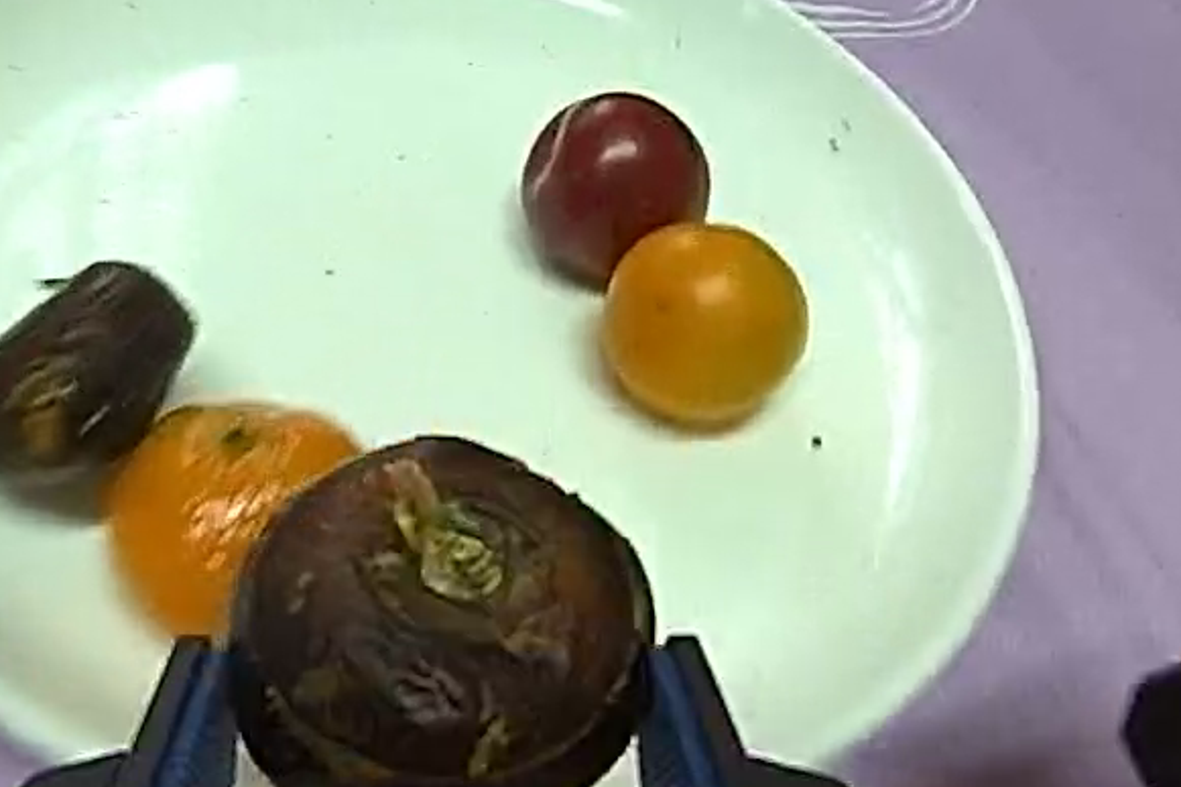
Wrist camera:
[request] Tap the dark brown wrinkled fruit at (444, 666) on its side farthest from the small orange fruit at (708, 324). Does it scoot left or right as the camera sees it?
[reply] right
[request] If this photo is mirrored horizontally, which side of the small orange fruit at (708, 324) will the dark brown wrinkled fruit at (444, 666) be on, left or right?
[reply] right
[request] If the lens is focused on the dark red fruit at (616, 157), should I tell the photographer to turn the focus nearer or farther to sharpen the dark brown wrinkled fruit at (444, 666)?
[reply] nearer
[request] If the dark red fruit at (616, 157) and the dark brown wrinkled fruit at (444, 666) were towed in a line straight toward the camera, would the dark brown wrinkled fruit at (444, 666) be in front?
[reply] yes
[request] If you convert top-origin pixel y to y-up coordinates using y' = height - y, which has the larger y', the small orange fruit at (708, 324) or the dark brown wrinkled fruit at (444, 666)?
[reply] the small orange fruit
